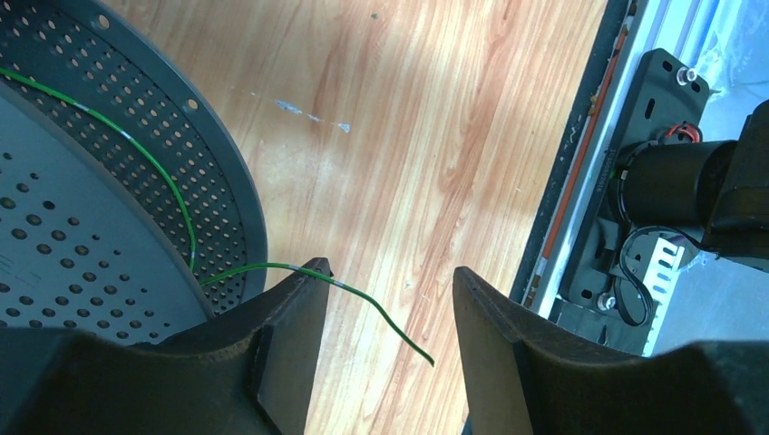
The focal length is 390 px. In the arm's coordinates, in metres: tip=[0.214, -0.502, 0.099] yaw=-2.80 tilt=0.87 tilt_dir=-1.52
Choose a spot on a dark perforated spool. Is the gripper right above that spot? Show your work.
Dark perforated spool: pixel (71, 45)
Spot straight below the gripper: (344, 244)
Offset right in the image ≈ -0.099 m
Offset up in the image ≈ 0.069 m
Image right, in the arm's axes = (cos(yaw), sin(yaw)) = (cos(-2.80), sin(-2.80)) = (-0.942, -0.335)
Image up, in the arm's axes = (-sin(yaw), cos(yaw)) = (0.335, -0.942)
Move = offset right × image right + offset up × image up = -0.099 × (-0.942, -0.335) + 0.069 × (0.335, -0.942) = (0.116, -0.032) m
Goal = tip + move = (0.214, -0.502) + (0.116, -0.032) = (0.330, -0.534) m
Length of the move = √(0.116² + (-0.032)²) = 0.120 m
Lined up (within 0.02 m)? 0.120 ≥ 0.02, so no
